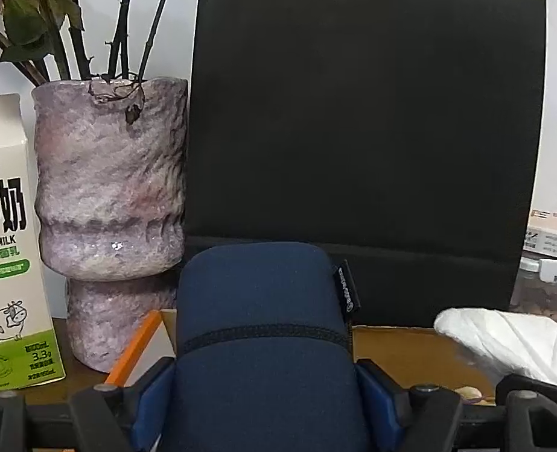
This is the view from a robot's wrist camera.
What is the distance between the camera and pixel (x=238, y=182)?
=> 31.4 cm, roughly.
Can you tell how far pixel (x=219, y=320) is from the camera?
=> Approximately 14.6 cm.
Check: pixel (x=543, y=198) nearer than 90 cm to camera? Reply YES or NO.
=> YES
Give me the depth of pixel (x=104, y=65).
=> About 39.7 cm from the camera.
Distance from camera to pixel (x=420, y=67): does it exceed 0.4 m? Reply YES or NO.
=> NO
